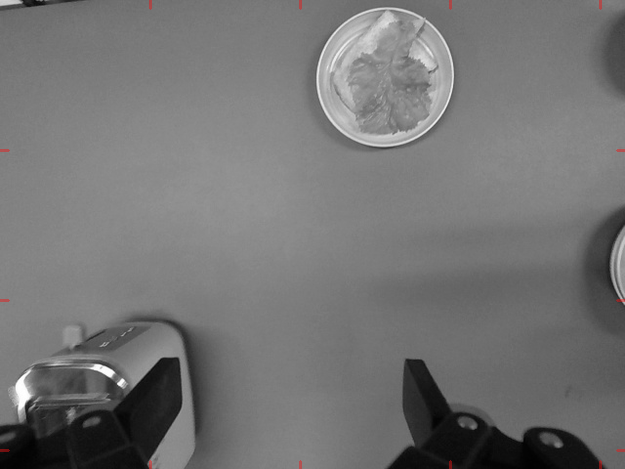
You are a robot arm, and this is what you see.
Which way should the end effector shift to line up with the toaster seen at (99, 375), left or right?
Left
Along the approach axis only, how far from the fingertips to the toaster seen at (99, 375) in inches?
11.0 inches
